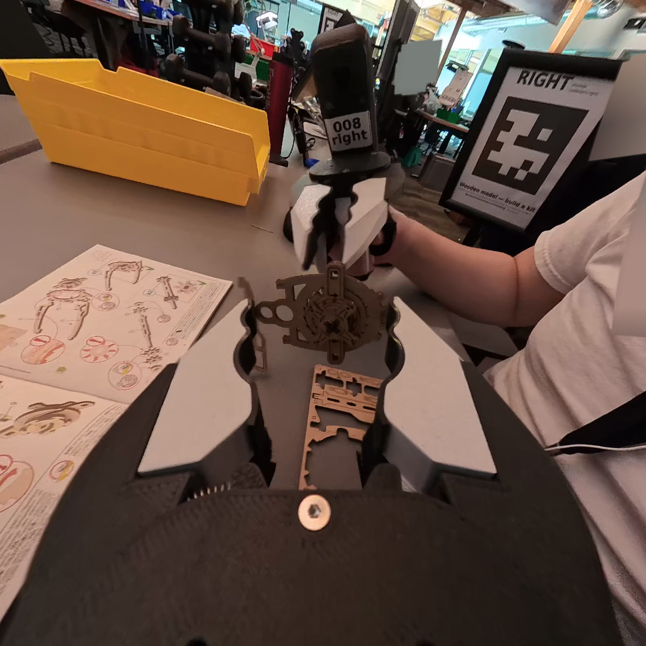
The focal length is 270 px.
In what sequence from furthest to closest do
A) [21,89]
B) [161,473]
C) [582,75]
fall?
[582,75] > [21,89] > [161,473]

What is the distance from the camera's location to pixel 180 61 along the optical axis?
0.81 meters

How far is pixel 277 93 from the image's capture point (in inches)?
28.28

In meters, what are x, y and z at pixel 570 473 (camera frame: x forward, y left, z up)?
(0.228, -0.206, -0.125)

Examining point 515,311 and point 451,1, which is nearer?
point 515,311

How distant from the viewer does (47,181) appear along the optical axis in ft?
1.13

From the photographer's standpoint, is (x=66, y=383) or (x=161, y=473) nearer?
(x=161, y=473)

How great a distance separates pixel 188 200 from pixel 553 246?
0.49 metres

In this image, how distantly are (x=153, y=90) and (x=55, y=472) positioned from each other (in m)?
0.61

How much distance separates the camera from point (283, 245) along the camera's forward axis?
0.38m

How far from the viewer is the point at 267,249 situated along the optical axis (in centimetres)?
36.4

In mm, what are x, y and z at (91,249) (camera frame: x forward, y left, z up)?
(276, 234, 75)

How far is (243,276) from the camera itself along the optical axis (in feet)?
1.02

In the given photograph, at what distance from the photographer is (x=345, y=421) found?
215mm

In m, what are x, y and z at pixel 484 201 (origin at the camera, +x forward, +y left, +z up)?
(0.676, -0.401, 0.303)

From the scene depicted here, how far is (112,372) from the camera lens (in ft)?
0.63

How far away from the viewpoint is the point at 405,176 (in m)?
4.15

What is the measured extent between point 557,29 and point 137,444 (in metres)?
7.82

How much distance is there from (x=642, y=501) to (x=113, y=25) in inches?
196.89

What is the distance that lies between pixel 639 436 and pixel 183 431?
29.1cm

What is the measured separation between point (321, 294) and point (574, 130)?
0.72m

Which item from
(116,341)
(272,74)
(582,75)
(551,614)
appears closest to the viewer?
(551,614)

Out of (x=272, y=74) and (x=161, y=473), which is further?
(x=272, y=74)
